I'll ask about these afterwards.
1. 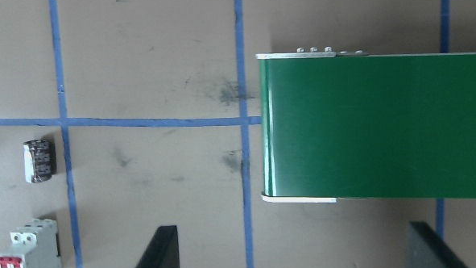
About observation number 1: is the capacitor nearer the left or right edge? left
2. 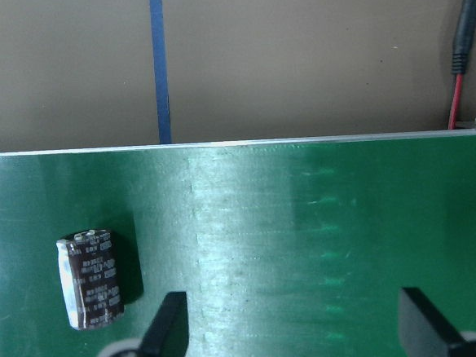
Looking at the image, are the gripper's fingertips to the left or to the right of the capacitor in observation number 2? right
